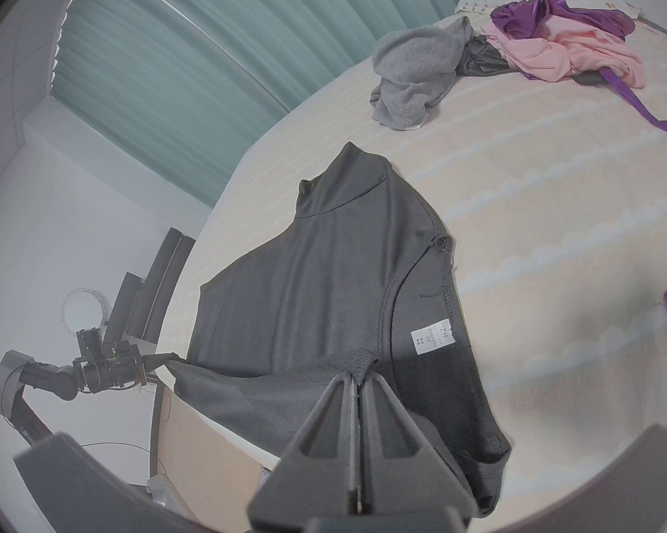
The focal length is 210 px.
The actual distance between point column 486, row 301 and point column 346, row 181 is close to 10.2 in.
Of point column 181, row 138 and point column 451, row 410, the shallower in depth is point column 451, row 410.
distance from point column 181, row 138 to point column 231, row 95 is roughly 29.3 in
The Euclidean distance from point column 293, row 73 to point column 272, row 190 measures 48.6 in.
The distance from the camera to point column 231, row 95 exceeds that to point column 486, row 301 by 44.4 in.
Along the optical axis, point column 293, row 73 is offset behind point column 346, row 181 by 31.6 in.
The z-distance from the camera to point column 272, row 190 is 21.3 in.
